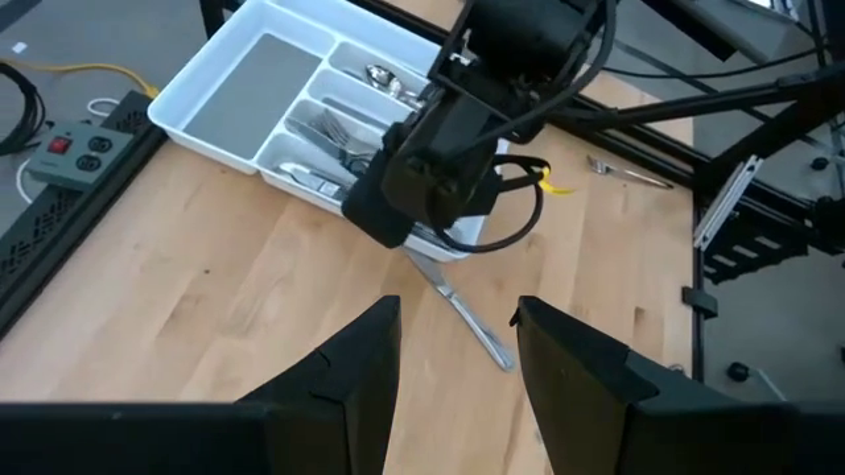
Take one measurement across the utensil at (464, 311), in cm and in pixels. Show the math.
Physical size ~ 17.9 cm
Edges: (414, 251), (512, 369)
Size in pixels = sqrt((512 - 414)**2 + (369 - 251)**2) = 153 px
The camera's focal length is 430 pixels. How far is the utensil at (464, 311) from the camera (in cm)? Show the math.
Depth = focal length * physical size / size in pixels = 430 * 17.9 / 153 = 50.3 cm
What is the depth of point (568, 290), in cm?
56.1
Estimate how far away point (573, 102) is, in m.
0.694
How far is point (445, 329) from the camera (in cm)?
49.5
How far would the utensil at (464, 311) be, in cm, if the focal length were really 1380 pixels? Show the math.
Depth = focal length * physical size / size in pixels = 1380 * 17.9 / 153 = 161.5 cm
